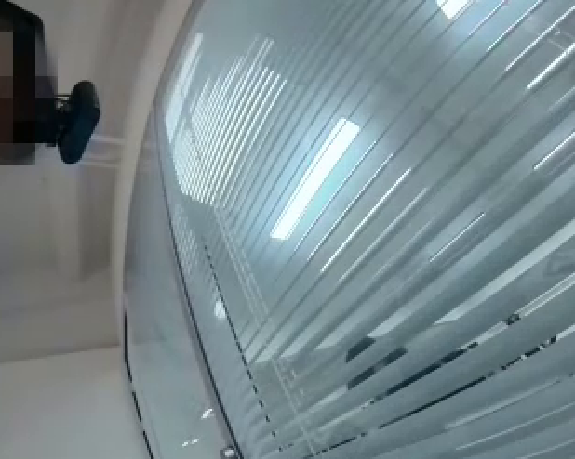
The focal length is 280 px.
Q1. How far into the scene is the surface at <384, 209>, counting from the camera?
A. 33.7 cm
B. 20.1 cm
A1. B.

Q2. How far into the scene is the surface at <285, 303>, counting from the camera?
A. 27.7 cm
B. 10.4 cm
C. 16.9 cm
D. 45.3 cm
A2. A.

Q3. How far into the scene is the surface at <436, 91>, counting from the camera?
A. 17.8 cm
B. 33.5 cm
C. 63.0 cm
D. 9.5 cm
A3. A.

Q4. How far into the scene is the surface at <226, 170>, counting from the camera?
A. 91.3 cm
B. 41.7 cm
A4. B.

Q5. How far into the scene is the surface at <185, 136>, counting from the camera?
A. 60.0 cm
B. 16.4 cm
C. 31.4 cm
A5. A.

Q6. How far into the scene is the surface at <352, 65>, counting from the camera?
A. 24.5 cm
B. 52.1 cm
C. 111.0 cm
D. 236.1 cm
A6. A.

